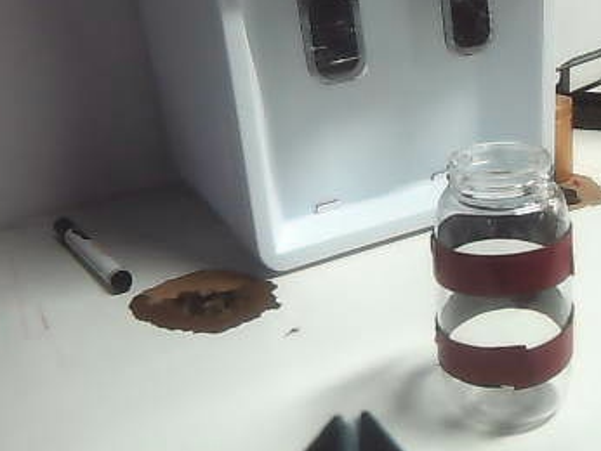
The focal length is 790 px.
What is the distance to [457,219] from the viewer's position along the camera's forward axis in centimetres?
34.8

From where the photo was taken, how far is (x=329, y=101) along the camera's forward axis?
55.8cm

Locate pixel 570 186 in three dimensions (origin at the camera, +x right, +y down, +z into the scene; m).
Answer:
(0.220, -0.032, 0.633)

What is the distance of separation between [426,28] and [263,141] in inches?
5.60

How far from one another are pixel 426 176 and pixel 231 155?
0.543ft

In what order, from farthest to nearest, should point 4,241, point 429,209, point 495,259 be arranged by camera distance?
point 4,241 → point 429,209 → point 495,259

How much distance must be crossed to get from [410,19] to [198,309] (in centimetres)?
24.9

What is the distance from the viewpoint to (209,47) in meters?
0.525

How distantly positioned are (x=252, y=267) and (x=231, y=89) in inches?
5.80

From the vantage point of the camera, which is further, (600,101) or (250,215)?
(600,101)

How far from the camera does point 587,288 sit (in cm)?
48.4

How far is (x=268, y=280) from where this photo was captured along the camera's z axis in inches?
22.41

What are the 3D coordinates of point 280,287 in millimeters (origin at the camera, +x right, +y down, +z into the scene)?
(-14, 44, 558)

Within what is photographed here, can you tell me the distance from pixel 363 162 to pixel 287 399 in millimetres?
224

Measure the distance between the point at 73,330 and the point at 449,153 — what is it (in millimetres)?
311

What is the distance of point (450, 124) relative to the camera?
607 millimetres

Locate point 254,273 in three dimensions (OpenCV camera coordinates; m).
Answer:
(-0.034, 0.035, 0.585)

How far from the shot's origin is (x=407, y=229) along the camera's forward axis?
59.2cm

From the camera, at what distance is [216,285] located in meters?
0.578

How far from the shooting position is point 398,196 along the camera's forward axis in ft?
2.012

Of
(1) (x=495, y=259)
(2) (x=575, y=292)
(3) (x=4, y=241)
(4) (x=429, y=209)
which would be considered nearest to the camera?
(1) (x=495, y=259)

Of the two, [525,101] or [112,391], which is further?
[525,101]

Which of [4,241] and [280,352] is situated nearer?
[280,352]
